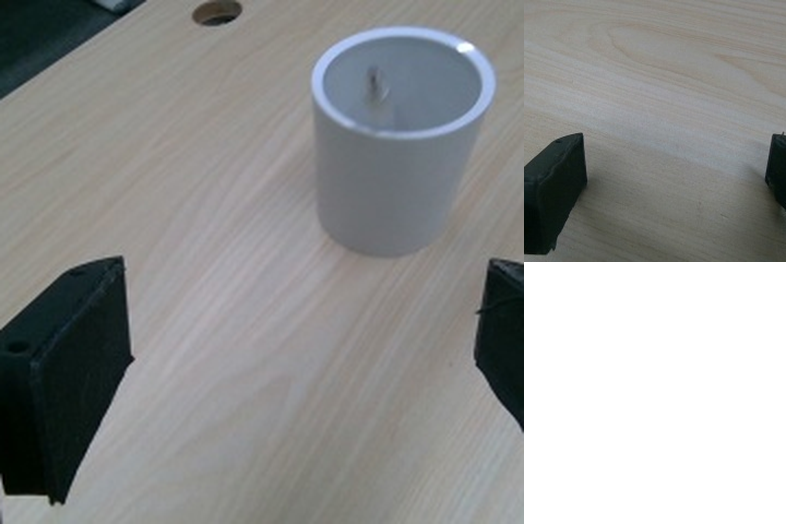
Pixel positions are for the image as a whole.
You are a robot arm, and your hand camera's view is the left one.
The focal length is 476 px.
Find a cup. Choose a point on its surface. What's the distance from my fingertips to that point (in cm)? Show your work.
Where the fingertips would meet: at (302, 293), depth: about 11.4 cm
Cup: at (394, 165), depth: about 22.2 cm
Forward = object depth - fingertip depth = 22.2 - 11.4 = 10.8 cm
Right of the fingertips: about 5.2 cm
Down from the fingertips: about -5.3 cm
Total distance = sqrt(forward^2 + right^2 + down^2) = sqrt(10.8^2 + 5.2^2 + (-5.3)^2) = 13.1 cm
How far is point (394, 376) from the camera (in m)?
0.246
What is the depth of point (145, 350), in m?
0.270
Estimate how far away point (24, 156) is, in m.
0.377
